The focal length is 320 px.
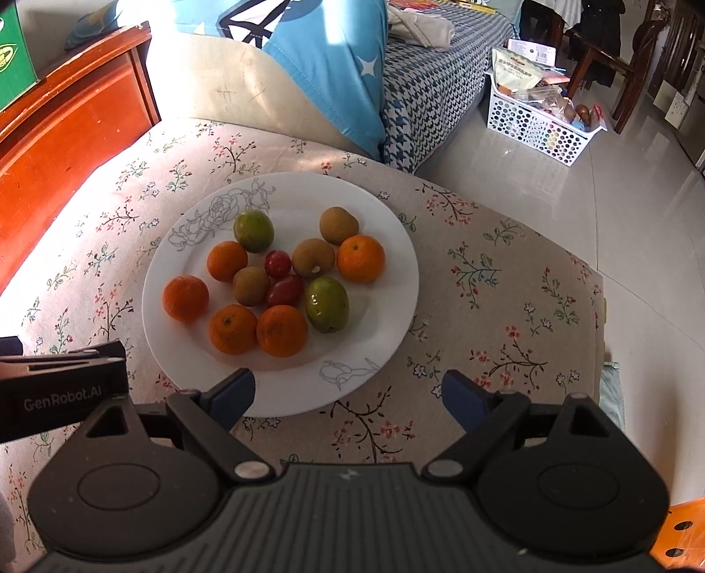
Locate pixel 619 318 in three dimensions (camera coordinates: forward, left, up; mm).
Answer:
(595, -665, -55)

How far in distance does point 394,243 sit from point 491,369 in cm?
11.3

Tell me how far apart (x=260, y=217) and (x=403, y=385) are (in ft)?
0.502

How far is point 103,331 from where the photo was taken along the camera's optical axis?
210 millimetres

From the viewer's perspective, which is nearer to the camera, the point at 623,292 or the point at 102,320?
the point at 102,320

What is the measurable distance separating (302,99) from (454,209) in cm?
17.7

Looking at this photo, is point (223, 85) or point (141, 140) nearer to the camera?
point (223, 85)

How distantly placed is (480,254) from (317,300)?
139mm

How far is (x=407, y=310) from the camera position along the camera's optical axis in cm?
20.7

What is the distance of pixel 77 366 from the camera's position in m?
0.093

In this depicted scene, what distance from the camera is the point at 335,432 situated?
0.608 feet

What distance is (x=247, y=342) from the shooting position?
0.629 feet

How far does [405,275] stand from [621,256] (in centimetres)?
89.8

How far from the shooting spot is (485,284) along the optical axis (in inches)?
9.35

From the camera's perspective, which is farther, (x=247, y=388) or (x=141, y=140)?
(x=141, y=140)

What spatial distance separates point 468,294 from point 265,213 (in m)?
0.175

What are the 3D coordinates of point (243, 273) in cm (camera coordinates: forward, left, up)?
(20.8, 6.8, 1.5)

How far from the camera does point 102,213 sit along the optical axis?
0.278 meters

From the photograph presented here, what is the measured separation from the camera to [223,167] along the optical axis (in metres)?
0.299

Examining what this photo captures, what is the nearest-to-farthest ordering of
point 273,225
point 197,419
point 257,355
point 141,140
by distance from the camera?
point 197,419 < point 257,355 < point 273,225 < point 141,140

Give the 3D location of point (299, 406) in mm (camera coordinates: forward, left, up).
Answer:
(178, 27, -63)

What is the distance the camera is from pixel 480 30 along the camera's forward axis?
69.5cm

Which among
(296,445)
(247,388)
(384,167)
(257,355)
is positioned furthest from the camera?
(384,167)
